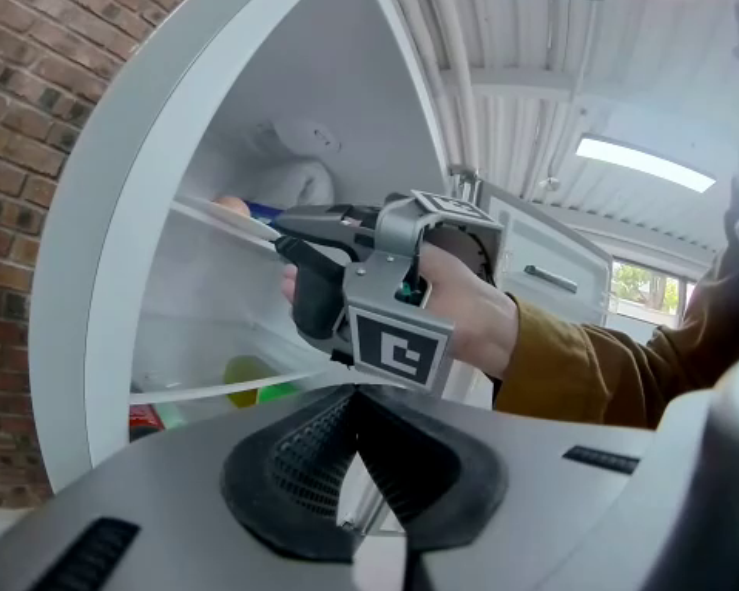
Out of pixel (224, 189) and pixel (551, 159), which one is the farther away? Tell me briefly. Pixel (551, 159), I'd say.
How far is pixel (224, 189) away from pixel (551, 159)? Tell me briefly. I get 2728 millimeters.
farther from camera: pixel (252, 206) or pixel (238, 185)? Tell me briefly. Pixel (238, 185) sits farther back.
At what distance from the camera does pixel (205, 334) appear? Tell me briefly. Pixel (205, 334) sits about 477 millimeters away.
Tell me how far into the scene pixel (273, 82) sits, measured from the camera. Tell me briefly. That's 222 millimeters.
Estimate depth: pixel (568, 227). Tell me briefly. It's 444 millimeters away.
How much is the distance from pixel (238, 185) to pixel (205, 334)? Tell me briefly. Close to 354 millimeters.
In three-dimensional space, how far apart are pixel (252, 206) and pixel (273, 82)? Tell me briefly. Looks like 193 millimeters.
